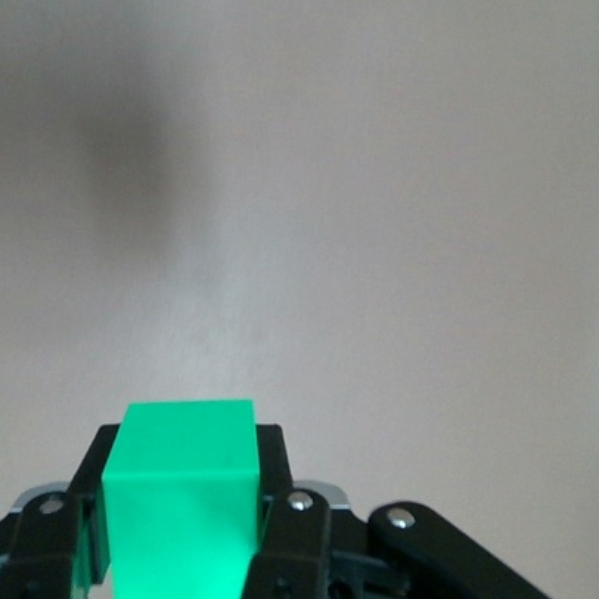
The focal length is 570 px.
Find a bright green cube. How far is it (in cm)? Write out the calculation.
Location: (180, 500)
Endpoints: (104, 499), (258, 499)
Size in the image = 258 - 104 = 154 px
True size: about 3.4 cm
Distance = focal length * true size / size in the image = 570 * 3.4 / 154 = 12.6 cm
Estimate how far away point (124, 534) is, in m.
0.127
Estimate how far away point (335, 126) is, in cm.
35.3
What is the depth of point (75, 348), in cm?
34.8
